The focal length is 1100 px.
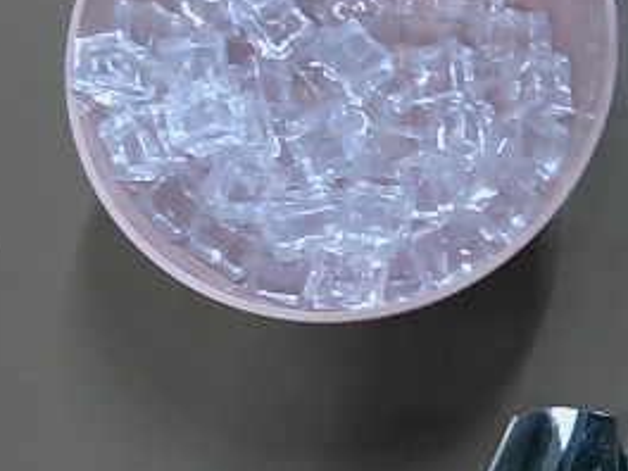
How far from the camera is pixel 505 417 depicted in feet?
1.466

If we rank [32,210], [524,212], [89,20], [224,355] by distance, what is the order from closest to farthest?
[524,212] → [89,20] → [224,355] → [32,210]

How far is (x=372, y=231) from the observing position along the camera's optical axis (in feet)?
1.351

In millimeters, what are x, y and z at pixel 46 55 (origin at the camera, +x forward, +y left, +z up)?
(529, 124, 83)

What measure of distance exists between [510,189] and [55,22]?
0.244 metres

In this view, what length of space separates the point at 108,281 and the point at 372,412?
132mm

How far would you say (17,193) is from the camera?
51.3cm

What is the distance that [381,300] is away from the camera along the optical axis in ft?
1.285

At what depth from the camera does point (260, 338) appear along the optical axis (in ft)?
1.559

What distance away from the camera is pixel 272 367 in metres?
0.471

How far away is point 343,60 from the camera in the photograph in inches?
17.51

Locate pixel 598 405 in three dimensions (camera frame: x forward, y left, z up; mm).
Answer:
(441, -116, -69)

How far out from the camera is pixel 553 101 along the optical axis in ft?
1.370

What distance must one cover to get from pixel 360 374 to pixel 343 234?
7.8 centimetres

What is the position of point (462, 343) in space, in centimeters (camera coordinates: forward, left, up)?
(45.8, -6.3, -4.5)

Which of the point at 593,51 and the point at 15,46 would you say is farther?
the point at 15,46

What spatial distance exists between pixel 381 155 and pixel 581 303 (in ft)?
0.349

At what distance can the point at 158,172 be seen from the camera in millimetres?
417

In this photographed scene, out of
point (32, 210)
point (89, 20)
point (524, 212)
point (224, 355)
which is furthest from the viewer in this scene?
point (32, 210)

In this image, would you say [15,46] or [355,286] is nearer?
[355,286]

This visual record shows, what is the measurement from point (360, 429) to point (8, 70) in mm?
237

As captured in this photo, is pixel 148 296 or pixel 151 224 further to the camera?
pixel 148 296

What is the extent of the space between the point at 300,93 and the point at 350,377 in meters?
0.119
